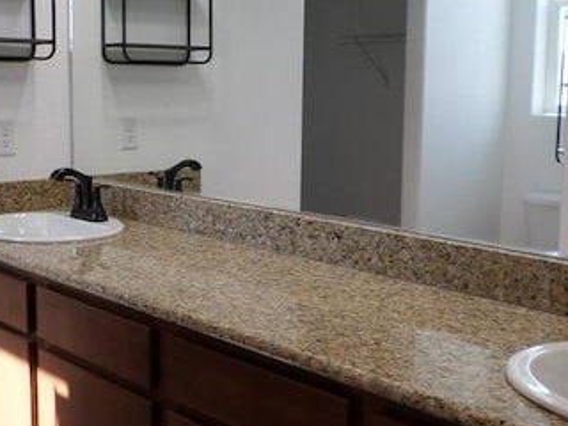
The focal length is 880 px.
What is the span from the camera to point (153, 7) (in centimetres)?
265

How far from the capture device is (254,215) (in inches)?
89.6

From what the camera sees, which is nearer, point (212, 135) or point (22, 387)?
point (22, 387)

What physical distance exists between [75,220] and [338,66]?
37.1 inches

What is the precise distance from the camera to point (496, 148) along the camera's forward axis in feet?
5.78

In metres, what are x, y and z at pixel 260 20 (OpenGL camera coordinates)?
(-0.07, 0.53, -2.40)

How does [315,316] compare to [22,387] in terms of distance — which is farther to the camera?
[22,387]

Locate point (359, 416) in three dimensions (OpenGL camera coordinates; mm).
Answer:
(112, -304, -1319)

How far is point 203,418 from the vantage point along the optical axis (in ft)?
5.28

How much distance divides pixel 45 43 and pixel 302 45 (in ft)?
2.80

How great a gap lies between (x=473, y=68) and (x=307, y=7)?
586mm

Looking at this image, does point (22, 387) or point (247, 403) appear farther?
point (22, 387)

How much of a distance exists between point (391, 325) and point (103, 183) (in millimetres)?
1481

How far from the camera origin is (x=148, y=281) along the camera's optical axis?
6.04 feet

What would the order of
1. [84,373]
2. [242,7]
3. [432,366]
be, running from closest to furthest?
[432,366] → [84,373] → [242,7]

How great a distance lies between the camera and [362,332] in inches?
58.7

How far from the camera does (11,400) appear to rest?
2.15 meters

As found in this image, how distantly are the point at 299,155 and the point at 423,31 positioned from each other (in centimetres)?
48

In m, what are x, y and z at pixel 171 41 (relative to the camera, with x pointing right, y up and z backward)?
(-0.34, 0.52, -2.62)

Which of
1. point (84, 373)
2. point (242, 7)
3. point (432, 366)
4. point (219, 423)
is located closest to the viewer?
point (432, 366)

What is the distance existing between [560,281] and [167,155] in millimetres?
1373

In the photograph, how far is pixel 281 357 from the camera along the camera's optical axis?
1406mm

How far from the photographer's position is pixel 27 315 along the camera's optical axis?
6.77ft
